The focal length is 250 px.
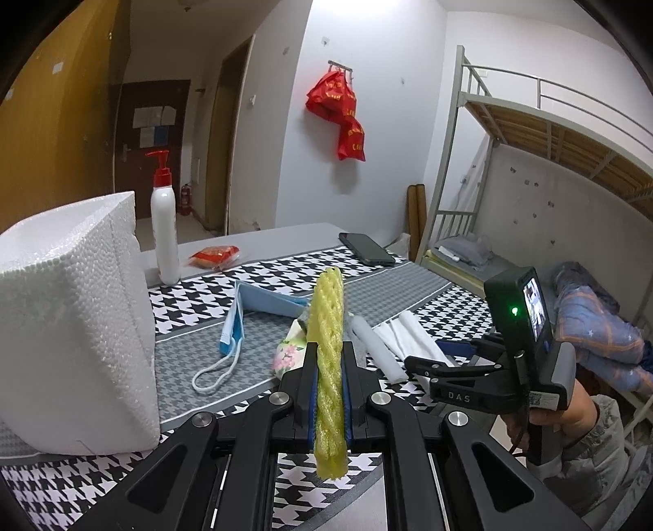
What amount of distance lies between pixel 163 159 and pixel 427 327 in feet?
1.461

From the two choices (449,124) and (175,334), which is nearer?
(175,334)

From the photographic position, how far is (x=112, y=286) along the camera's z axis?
11.3 centimetres

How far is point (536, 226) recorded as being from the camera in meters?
1.539

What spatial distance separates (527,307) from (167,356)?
32.2 centimetres

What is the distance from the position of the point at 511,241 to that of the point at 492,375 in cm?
219.8

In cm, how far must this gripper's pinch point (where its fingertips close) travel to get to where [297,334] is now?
11.5

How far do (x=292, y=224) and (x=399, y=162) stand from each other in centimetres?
113.3

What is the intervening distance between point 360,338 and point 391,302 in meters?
0.115

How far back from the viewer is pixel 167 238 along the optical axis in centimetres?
29.6

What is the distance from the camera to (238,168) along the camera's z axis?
172.0 centimetres

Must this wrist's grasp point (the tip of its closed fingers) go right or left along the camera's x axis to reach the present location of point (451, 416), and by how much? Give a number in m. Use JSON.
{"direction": "right", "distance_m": 0.037}

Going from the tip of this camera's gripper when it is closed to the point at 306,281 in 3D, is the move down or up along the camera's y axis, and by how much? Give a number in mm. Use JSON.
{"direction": "up", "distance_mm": 39}

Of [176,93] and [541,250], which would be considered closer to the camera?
[541,250]

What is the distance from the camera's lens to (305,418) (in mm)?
69

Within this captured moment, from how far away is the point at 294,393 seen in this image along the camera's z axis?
81 mm

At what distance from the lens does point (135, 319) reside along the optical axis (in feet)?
0.517

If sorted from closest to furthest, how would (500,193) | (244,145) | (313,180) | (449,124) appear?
(449,124), (313,180), (244,145), (500,193)

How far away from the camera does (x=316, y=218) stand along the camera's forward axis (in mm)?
1636

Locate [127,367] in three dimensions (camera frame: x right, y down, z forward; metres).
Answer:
(-0.125, 0.052, 0.112)

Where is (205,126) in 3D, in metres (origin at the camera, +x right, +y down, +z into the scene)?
(-1.455, -1.861, 2.270)

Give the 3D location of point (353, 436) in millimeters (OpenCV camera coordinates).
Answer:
(7, 44, 64)

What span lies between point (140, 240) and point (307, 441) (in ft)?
9.989

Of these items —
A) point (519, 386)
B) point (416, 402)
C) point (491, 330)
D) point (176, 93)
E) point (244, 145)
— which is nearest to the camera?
point (519, 386)

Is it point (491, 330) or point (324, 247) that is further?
point (324, 247)

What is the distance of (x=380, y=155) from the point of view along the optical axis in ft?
5.687

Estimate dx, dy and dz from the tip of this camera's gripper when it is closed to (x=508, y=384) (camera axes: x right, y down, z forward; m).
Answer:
(0.136, 0.041, 0.012)
